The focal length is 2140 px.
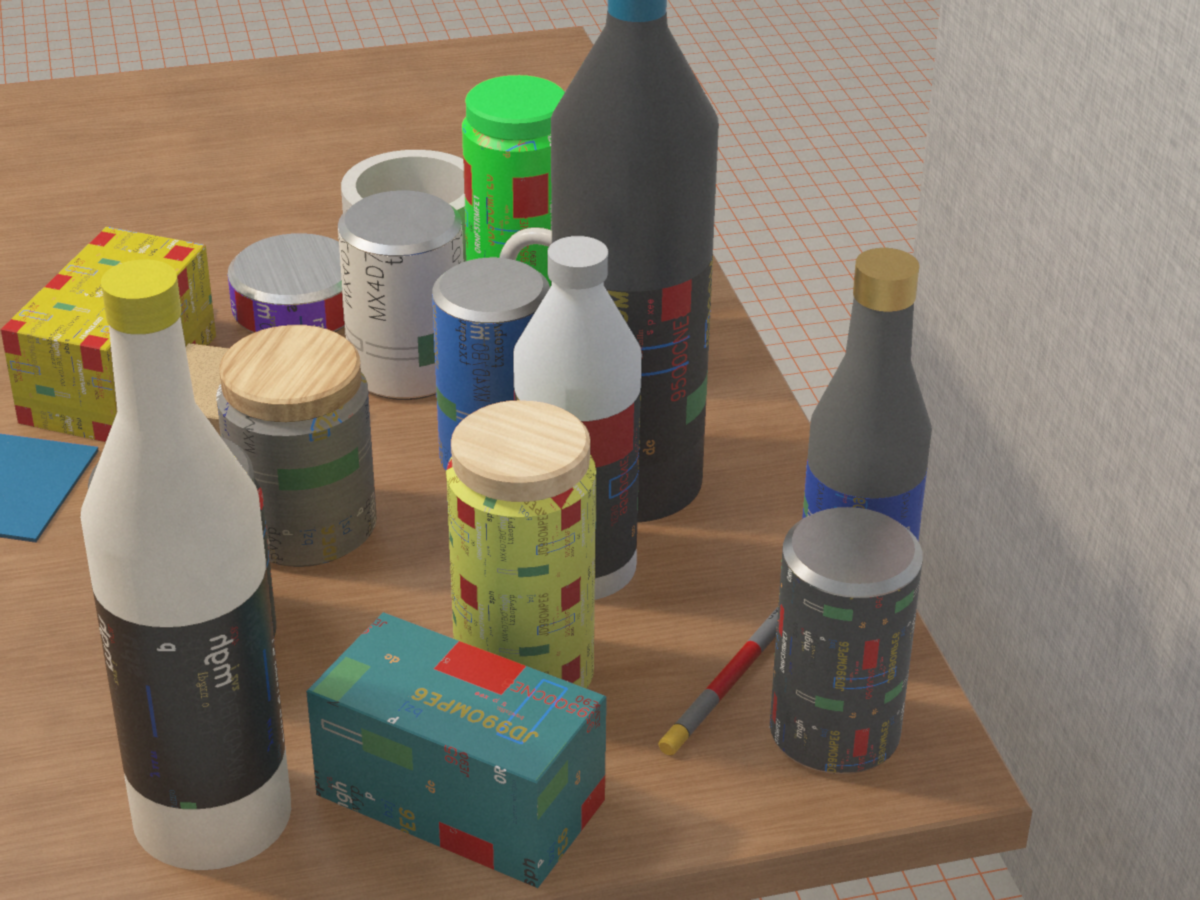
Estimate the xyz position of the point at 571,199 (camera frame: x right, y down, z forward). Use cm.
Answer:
(-1.5, -13.0, 111.6)

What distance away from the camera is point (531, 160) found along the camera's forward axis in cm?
133.5

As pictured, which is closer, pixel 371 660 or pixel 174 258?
pixel 371 660

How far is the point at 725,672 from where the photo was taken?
3.630 feet

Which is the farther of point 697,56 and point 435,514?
point 697,56

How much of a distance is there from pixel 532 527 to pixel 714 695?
0.490 ft

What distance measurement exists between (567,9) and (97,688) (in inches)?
99.41

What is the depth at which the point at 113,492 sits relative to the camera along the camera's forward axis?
89.6cm

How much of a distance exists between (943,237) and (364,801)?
104.0 cm

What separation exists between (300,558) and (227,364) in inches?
4.53

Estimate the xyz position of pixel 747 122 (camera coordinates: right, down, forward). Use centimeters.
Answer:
(21.8, -48.3, 316.5)

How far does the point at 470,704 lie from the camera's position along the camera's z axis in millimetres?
998

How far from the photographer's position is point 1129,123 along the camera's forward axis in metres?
1.53

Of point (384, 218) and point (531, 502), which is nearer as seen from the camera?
point (531, 502)

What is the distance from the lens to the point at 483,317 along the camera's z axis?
1175 mm

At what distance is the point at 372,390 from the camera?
1318 mm

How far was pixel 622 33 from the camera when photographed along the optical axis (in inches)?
42.43
